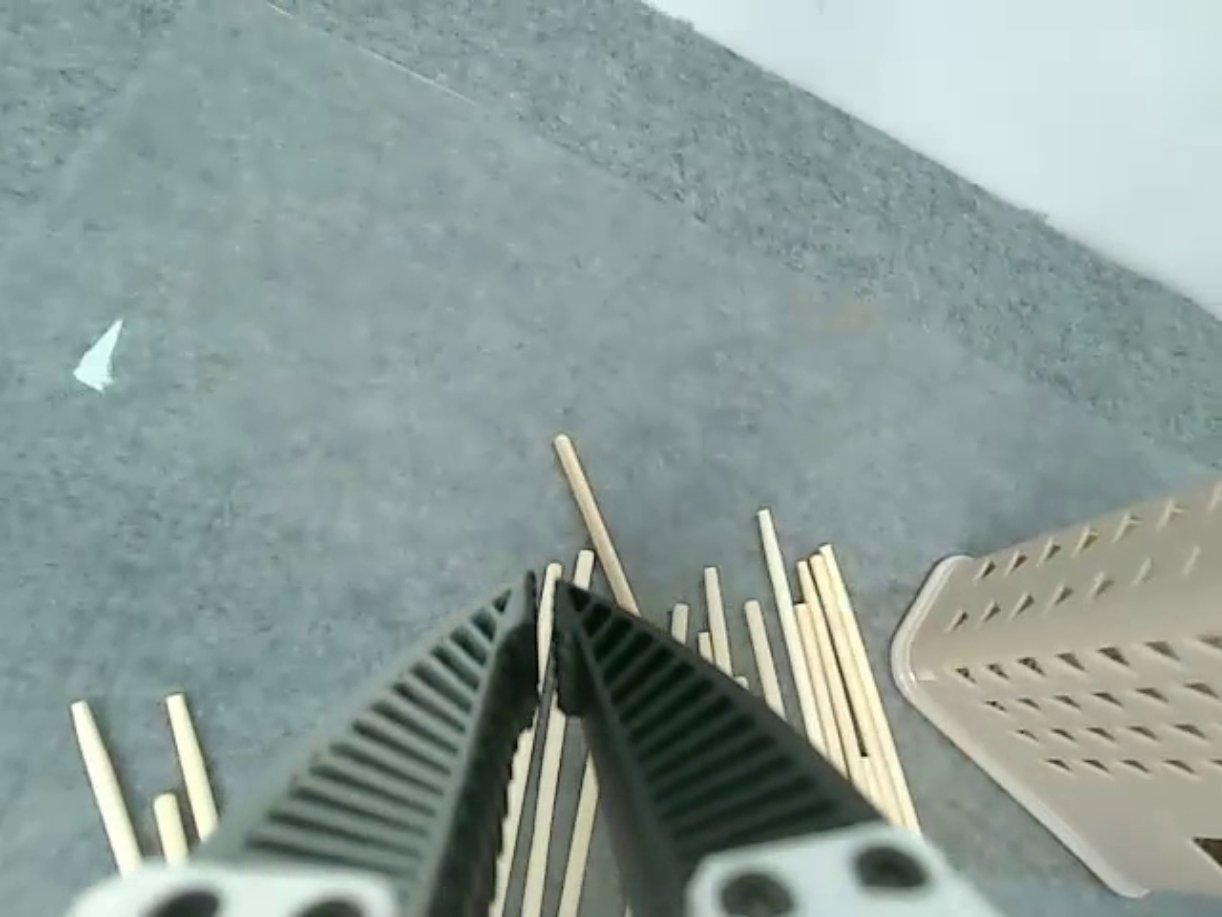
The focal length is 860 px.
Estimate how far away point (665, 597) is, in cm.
31.9
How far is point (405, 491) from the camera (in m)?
0.299
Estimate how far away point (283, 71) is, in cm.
33.8
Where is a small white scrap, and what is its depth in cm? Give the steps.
Position in the image: (90, 371)
Edges: (88, 386), (121, 320)
Span in the image = √((121 - 88)² + (386 - 320)²) = 74 px
Actual span ≈ 2.5 cm
Distance = focal length × actual span / span in the image = 860 × 2.5 / 74 = 29.1 cm
